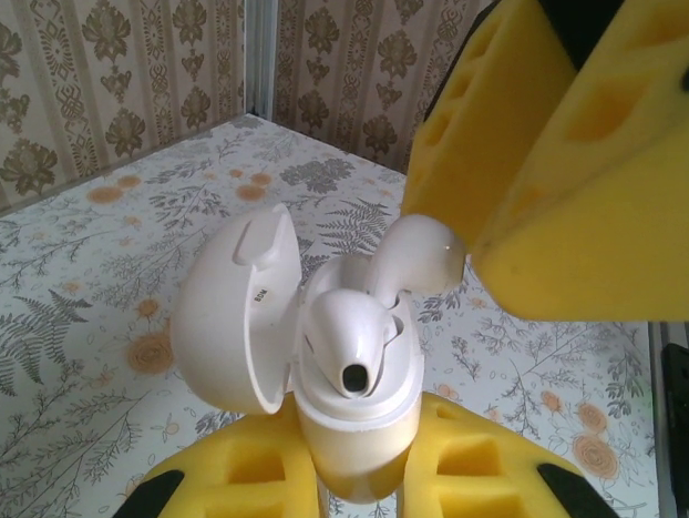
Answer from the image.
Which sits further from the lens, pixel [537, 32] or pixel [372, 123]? Pixel [372, 123].
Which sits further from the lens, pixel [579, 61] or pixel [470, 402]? Pixel [470, 402].
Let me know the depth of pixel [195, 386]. 0.059m.
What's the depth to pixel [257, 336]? 0.064m.
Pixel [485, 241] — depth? 0.066m.
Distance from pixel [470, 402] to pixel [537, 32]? 0.359m.
